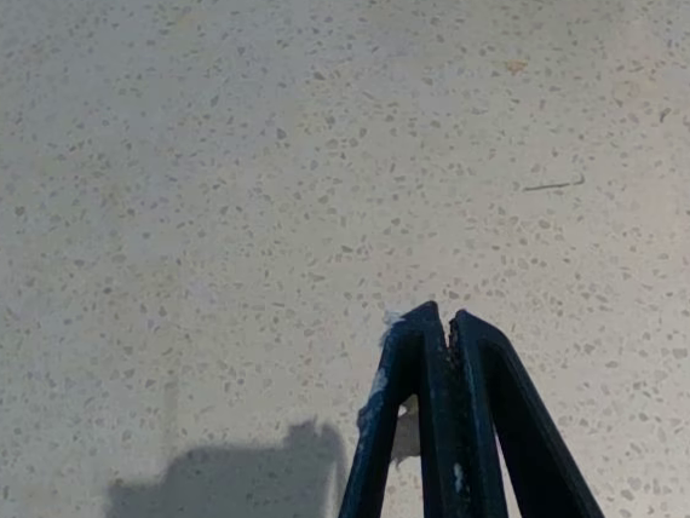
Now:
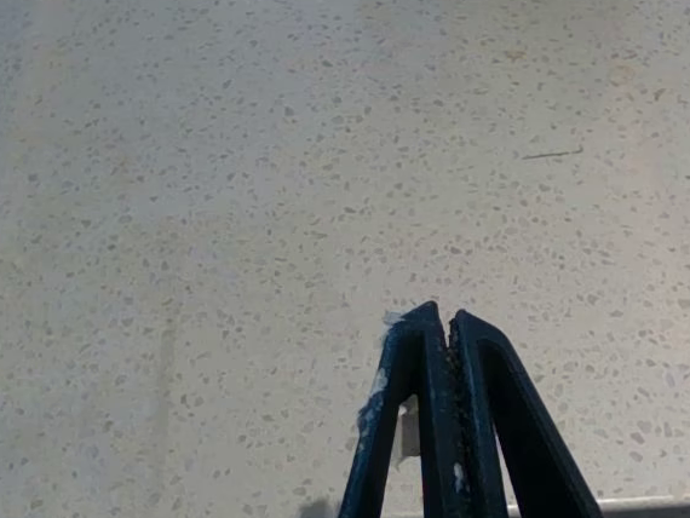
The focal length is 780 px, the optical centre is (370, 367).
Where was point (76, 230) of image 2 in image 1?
[70, 272]
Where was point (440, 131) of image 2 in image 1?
[437, 159]
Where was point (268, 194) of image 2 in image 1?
[263, 231]
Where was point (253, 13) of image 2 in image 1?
[238, 15]
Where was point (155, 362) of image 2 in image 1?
[160, 417]
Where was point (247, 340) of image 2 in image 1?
[249, 393]
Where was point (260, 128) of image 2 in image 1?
[252, 155]
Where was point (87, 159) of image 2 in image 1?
[74, 190]
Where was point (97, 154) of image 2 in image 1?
[84, 184]
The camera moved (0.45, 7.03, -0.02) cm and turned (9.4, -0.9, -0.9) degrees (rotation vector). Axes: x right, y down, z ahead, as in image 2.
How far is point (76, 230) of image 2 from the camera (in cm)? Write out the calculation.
Same point in image 1: (70, 272)
Lens distortion: small
With the camera's turn undone = (70, 272) rotated by (-9.4, 0.9, 0.9) degrees = (87, 396)
Parallax in y = 396 - 230 = 166 px
Pixels from centre = 396 - 367 = 29 px
Depth = (focal length × move down - pixels from centre × move ahead) / parallax = (780 × 7.03 - 29 × (-0.02)) / 166 = (5483.4 - (-0.58)) / 166 = 5483.98 / 166 = 33.0 cm
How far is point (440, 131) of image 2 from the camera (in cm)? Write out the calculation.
Same point in image 1: (437, 159)
Lens distortion: small
With the camera's turn undone = (437, 159) rotated by (-9.4, 0.9, 0.9) degrees = (449, 292)
Parallax in y = 292 - 131 = 161 px
Pixels from centre = 292 - 367 = -75 px
Depth = (focal length × move down - pixels from centre × move ahead) / parallax = (780 × 7.03 - (-75) × (-0.02)) / 161 = (5483.4 - 1.5) / 161 = 5481.9 / 161 = 34.0 cm
